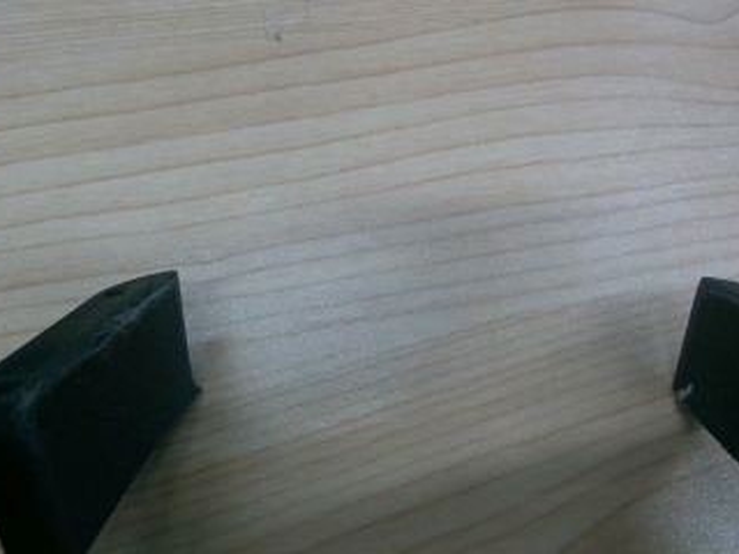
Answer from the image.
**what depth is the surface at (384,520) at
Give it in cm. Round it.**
11 centimeters

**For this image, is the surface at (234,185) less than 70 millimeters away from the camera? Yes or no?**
no

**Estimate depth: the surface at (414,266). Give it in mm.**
135 millimeters

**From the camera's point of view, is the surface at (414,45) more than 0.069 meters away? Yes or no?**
yes

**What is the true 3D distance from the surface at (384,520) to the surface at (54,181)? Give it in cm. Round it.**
13 centimeters

